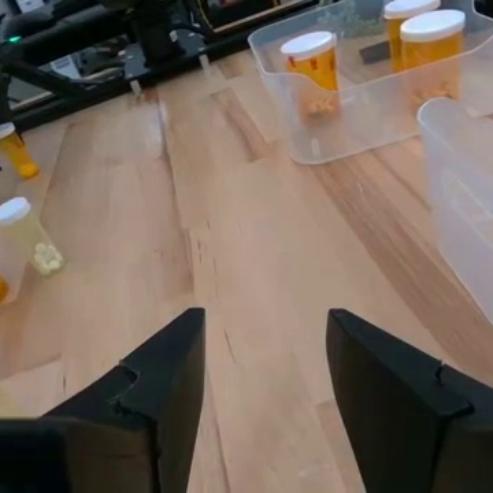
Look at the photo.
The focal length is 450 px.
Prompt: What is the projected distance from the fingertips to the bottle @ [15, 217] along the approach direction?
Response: Something like 21.1 centimeters.

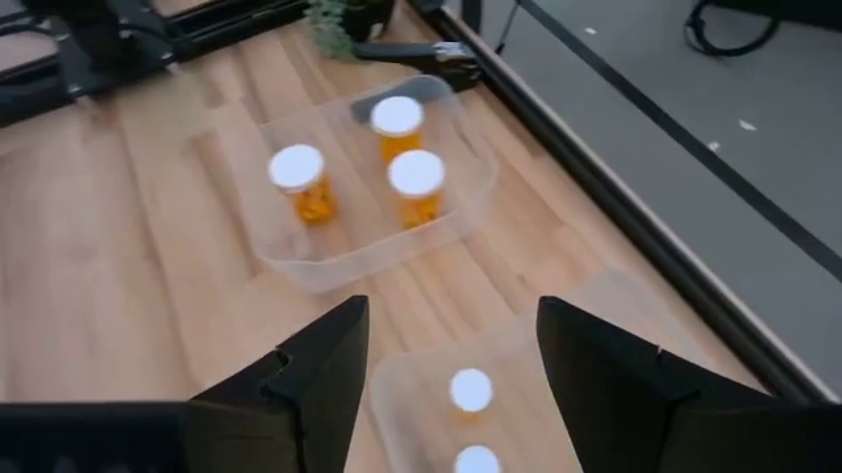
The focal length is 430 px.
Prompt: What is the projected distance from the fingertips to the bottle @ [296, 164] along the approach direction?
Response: Something like 26.1 centimeters.

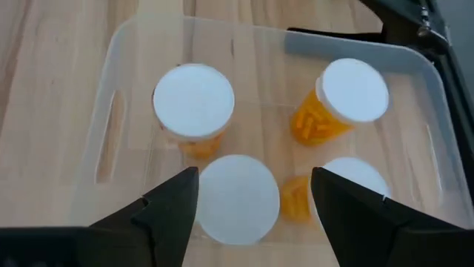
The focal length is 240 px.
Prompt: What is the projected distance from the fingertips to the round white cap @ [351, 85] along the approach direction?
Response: Something like 5.9 centimeters.

